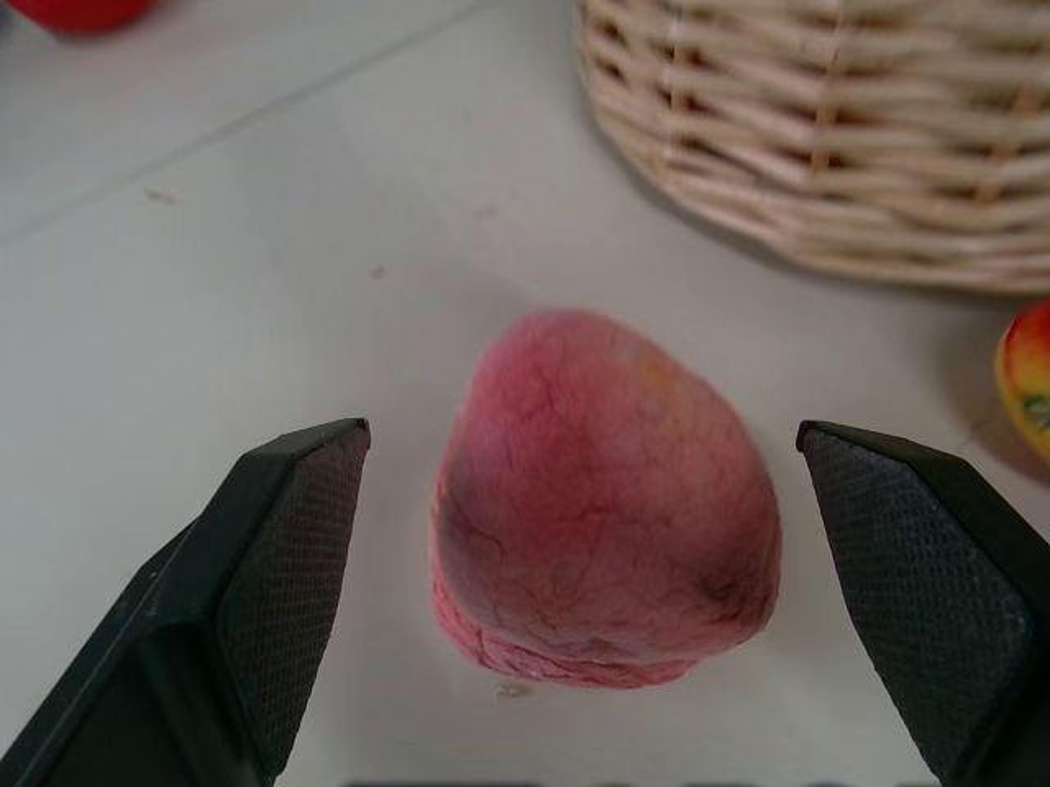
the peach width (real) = 2 inches
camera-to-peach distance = 4 inches
